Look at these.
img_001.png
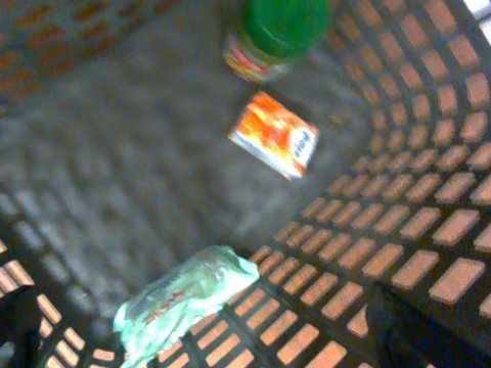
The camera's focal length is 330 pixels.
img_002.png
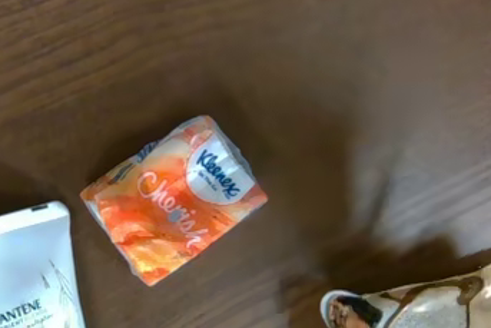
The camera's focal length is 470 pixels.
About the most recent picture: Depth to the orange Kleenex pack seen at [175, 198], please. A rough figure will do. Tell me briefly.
Estimated at 9 inches.
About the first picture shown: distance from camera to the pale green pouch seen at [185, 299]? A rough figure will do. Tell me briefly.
It's about 10 inches away.
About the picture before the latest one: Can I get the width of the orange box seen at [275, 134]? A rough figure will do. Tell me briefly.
Somewhere near 2 inches.
